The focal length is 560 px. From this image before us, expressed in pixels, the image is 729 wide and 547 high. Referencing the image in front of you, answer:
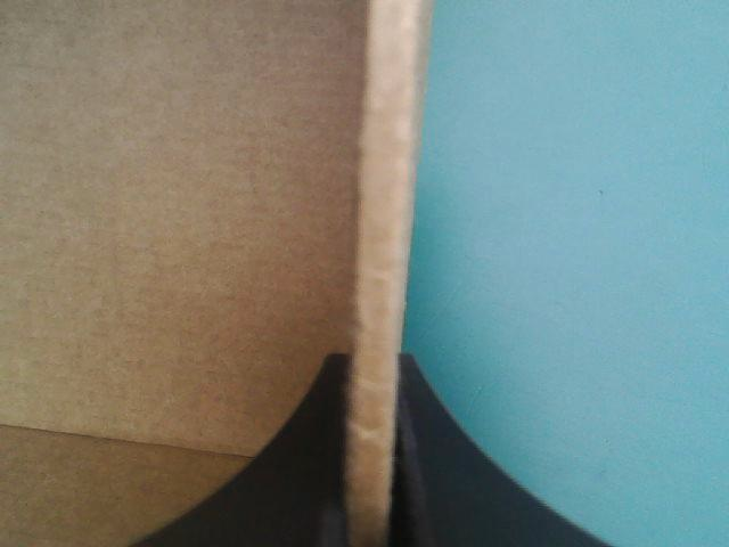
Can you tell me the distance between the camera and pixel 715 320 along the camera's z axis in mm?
290

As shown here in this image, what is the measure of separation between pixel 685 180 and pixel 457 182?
11.8cm

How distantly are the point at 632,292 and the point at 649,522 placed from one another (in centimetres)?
11.5

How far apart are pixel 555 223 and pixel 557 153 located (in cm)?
3.9

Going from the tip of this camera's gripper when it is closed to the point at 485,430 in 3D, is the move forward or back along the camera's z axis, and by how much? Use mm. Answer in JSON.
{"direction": "forward", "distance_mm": 177}

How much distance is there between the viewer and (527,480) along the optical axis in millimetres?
294

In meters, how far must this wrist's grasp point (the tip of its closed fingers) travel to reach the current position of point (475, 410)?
0.20

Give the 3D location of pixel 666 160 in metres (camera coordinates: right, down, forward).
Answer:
(0.162, -0.046, 0.302)

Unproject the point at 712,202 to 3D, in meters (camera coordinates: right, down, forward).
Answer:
(0.182, -0.023, 0.297)

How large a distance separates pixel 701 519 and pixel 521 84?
9.55 inches

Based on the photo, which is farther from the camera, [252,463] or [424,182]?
[424,182]

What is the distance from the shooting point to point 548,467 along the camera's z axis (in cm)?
29.3

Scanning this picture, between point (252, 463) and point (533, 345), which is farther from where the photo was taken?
point (533, 345)

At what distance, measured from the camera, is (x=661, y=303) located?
0.966 ft

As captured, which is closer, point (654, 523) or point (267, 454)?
point (267, 454)

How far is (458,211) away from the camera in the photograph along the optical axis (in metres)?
0.32

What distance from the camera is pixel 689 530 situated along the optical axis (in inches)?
11.06

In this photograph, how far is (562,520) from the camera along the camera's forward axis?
6.6cm

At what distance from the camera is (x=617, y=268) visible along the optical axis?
0.30m

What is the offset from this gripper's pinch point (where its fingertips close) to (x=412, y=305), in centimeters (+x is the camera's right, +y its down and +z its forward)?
(2.6, 0.1, 19.1)

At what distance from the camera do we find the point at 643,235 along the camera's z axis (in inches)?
11.80

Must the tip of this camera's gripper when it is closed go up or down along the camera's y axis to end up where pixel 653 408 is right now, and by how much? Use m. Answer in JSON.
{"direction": "down", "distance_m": 0.050}

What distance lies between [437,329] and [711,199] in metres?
0.16

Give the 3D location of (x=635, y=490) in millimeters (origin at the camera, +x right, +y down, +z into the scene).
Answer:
(137, 123, 286)

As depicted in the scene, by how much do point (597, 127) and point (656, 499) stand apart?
0.639ft
